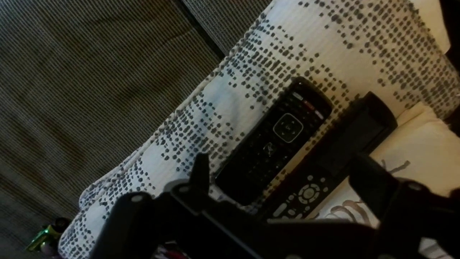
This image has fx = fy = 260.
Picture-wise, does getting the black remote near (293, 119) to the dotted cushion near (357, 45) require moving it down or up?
up

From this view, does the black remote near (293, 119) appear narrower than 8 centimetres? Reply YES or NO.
YES

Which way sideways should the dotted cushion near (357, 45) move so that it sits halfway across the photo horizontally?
left

